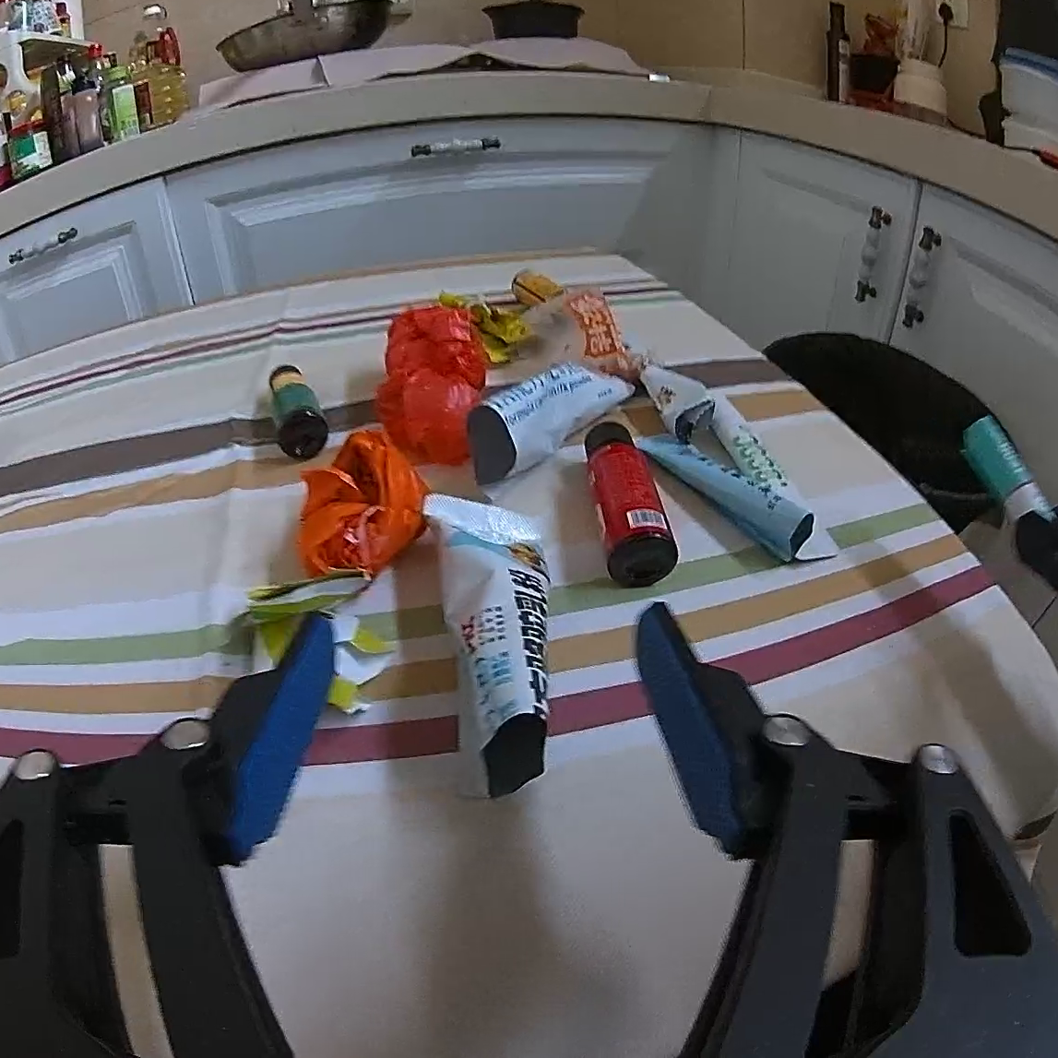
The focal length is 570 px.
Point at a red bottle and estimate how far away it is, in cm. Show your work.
Pixel: (625, 494)
Endpoints: (597, 510), (660, 497)
Size in pixels = √((660 - 597)² + (510 - 497)²) = 64 px
Physical size ≈ 2.2 cm
Depth = focal length · physical size / size in pixels = 570 · 2.2 / 64 = 19.6 cm
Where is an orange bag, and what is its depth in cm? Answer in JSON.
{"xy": [361, 505], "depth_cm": 17.8}
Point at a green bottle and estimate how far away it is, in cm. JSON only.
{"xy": [298, 411], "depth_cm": 23.5}
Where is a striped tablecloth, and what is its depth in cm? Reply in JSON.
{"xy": [14, 559], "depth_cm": 19.6}
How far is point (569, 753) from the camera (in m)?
0.135
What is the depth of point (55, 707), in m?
0.139
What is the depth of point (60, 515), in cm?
22.0
